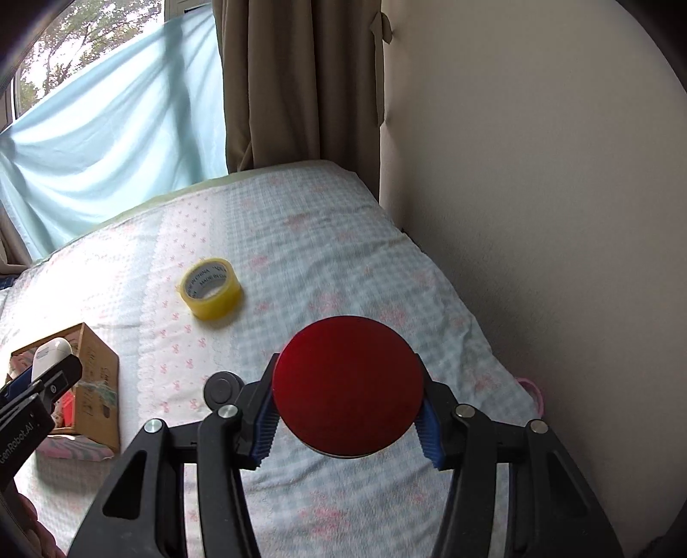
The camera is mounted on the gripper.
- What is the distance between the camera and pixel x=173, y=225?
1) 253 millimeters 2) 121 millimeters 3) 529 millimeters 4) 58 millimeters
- 3)
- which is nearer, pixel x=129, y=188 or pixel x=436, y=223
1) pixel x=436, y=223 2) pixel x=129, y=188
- 1)
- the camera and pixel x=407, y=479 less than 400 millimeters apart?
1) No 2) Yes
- 2)
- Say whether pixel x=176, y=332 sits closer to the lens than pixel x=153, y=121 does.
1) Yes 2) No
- 1)
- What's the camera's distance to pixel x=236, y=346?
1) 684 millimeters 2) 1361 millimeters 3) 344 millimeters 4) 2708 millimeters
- 3)
